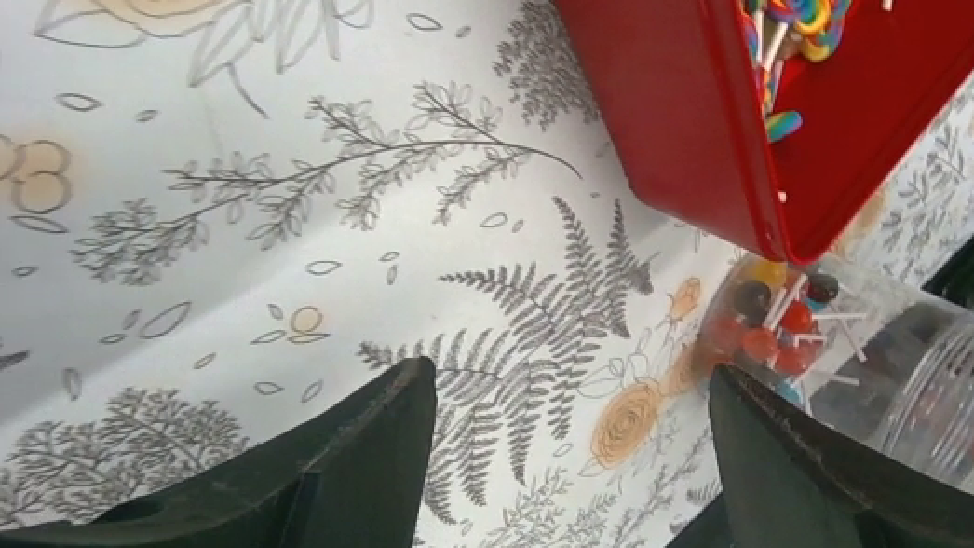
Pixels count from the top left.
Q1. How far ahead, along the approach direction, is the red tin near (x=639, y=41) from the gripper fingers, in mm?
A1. About 78 mm.

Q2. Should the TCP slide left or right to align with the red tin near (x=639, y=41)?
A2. From what I can see, right.

